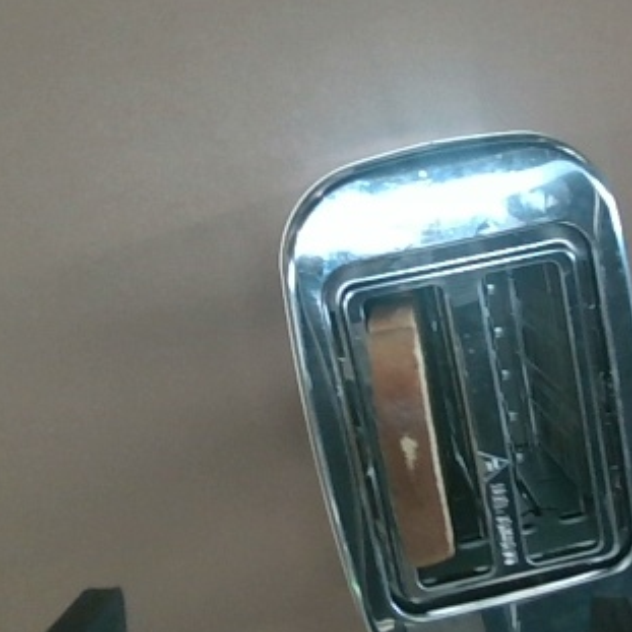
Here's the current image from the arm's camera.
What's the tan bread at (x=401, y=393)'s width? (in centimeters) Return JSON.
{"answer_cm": 2.3}

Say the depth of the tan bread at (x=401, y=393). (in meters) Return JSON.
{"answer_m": 0.312}

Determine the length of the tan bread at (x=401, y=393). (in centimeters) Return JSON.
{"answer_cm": 11.3}

